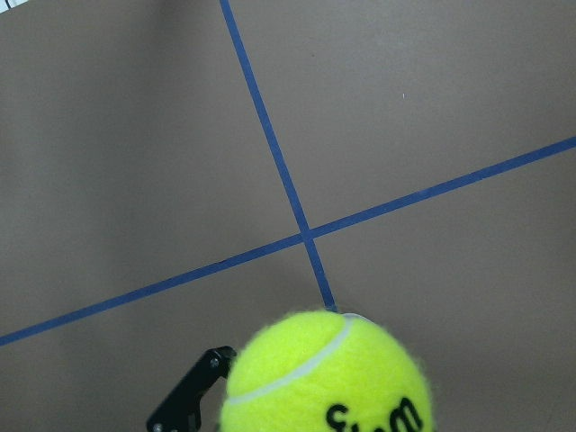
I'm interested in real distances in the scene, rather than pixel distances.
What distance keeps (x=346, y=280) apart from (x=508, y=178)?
190 millimetres

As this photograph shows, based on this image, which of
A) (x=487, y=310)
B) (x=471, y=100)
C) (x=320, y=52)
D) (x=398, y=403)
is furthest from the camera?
(x=320, y=52)

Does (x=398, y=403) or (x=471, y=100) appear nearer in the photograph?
(x=398, y=403)

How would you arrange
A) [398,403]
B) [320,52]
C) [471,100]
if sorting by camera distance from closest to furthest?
[398,403]
[471,100]
[320,52]

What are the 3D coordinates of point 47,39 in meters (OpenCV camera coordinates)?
(-0.298, -0.217, 0.512)

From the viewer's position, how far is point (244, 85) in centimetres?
46.6

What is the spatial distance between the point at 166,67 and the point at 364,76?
0.751 feet

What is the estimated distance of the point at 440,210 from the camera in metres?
0.418

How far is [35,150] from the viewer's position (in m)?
0.496

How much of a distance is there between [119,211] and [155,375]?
18.4 cm

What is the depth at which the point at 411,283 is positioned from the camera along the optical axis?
414 mm

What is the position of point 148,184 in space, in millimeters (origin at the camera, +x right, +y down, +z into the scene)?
(-158, -33, 469)

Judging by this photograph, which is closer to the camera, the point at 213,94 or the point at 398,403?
the point at 398,403

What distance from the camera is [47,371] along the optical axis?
1.511ft

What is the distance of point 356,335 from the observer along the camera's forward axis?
0.475 feet

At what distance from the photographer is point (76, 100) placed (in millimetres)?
496

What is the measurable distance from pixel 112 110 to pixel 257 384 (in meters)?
0.436

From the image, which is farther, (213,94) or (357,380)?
(213,94)

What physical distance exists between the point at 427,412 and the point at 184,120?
0.410 meters

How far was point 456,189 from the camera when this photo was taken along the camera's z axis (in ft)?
1.372

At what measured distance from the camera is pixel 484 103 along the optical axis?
42.4 centimetres

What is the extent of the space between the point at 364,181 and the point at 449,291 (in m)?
0.137

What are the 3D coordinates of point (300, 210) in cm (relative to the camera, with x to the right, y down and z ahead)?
(1.3, -0.5, 44.0)
